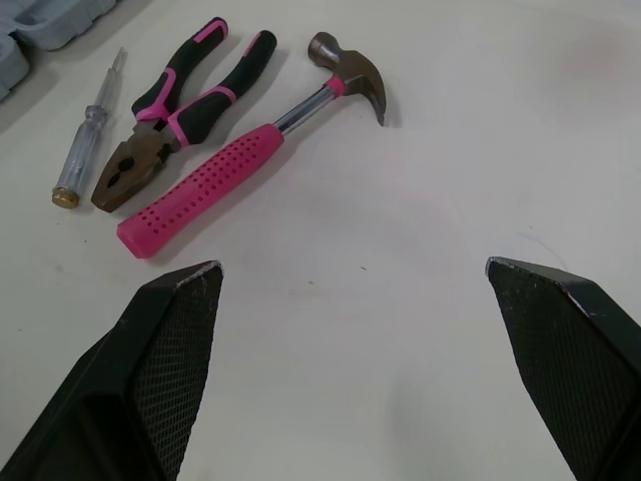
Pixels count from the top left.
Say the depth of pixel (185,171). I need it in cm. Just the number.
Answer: 22.5
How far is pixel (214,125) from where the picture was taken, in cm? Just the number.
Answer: 24.0
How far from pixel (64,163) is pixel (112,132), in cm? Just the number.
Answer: 3.2
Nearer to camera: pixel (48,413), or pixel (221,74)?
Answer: pixel (48,413)
